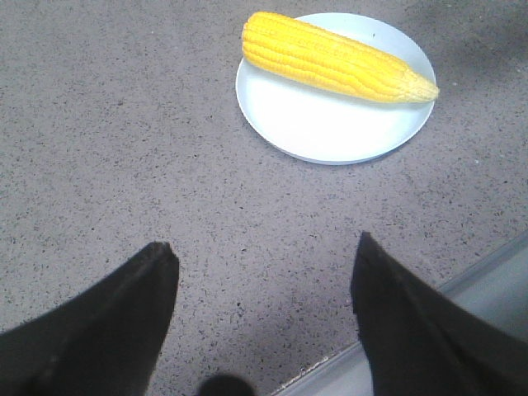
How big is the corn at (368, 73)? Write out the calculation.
True size ≈ 18.1 cm
Opposite edges: (243, 32), (437, 97)
Size in pixels = √((437 - 243)² + (97 - 32)²) = 205 px
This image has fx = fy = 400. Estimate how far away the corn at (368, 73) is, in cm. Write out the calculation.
Depth = focal length × true size / size in pixels = 400 × 18.1 / 205 = 35.3 cm
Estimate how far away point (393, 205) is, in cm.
33.3
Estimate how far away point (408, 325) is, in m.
0.086
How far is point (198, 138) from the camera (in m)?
0.378
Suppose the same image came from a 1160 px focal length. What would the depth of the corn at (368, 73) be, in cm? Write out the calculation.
Depth = focal length × true size / size in pixels = 1160 × 18.1 / 205 = 102.4 cm
